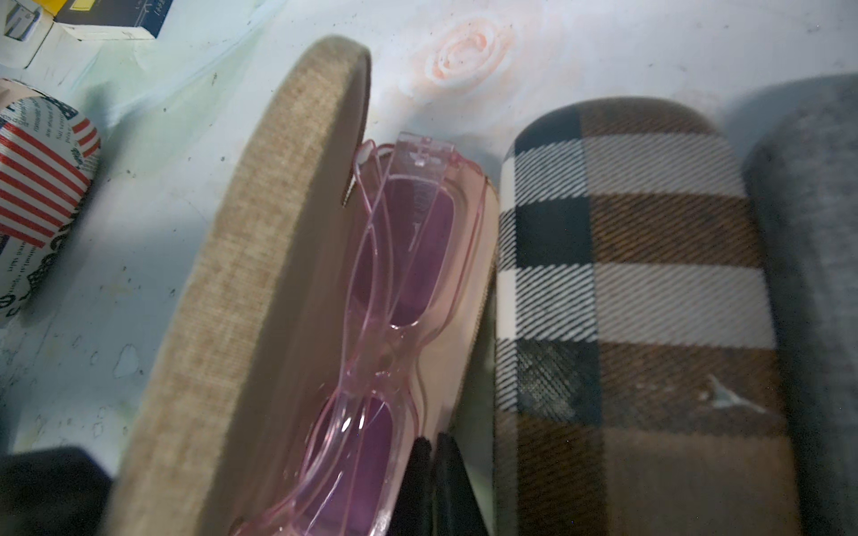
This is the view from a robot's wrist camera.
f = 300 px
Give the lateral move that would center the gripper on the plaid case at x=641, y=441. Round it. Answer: 4 cm right
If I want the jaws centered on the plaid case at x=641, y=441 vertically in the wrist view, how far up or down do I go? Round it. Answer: 3 cm up
